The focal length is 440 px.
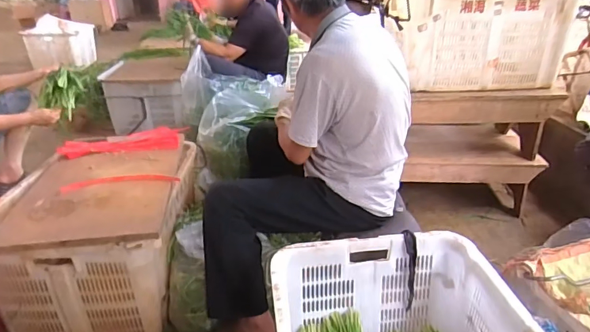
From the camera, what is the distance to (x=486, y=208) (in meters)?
1.708

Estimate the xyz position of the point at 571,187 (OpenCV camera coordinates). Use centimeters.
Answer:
(101.7, 7.8, 154.0)

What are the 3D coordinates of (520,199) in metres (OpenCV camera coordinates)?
(0.873, 0.129, 1.633)

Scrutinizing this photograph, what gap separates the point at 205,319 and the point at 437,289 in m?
0.607

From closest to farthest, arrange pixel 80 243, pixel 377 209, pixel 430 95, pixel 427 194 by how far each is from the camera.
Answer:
1. pixel 80 243
2. pixel 377 209
3. pixel 430 95
4. pixel 427 194

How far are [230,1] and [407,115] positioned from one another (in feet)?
6.147

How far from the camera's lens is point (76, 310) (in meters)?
1.141

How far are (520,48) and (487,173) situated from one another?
1.741 ft

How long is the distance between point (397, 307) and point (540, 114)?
35.30 inches

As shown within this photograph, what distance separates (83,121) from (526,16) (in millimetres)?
2398

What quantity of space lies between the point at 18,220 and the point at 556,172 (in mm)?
1718

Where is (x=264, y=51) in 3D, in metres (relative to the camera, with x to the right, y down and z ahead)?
(-0.167, -0.658, 2.565)

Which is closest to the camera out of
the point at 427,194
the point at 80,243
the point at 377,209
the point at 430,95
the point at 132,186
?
the point at 80,243

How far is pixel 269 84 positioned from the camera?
74.18 inches

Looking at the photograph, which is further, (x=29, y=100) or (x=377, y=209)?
(x=29, y=100)

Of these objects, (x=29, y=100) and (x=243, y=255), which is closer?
(x=243, y=255)

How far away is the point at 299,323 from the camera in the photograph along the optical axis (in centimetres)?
105.8

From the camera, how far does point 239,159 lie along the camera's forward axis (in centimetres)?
159.4

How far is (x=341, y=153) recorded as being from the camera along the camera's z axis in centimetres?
110.9

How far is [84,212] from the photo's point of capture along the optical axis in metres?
1.119

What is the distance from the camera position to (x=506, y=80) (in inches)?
62.03

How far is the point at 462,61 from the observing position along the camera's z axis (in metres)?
1.827

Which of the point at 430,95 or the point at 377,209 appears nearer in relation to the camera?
the point at 377,209
